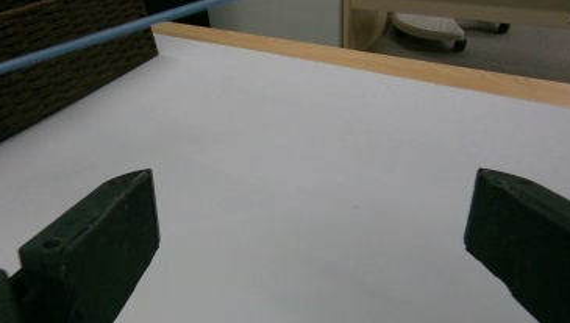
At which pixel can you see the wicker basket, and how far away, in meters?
(42,85), 0.409 meters

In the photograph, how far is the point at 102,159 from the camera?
1.160 feet

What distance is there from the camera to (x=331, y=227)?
26.4 centimetres

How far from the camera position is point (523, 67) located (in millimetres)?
1520

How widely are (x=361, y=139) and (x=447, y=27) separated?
1631 millimetres

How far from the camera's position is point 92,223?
0.068 meters

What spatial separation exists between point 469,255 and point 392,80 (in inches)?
9.73

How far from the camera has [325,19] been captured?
1497 millimetres

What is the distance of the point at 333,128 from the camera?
14.06 inches

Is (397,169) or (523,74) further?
(523,74)

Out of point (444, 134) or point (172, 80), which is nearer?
point (444, 134)

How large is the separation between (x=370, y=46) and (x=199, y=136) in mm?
1650

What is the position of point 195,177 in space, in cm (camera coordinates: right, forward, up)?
(-8.4, 32.0, -1.5)

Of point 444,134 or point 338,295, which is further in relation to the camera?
point 444,134

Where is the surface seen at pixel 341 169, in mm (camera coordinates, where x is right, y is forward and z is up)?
(51, 311, -7)

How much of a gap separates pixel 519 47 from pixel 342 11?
928 mm

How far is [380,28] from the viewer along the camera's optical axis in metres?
1.855

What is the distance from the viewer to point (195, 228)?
0.275 metres
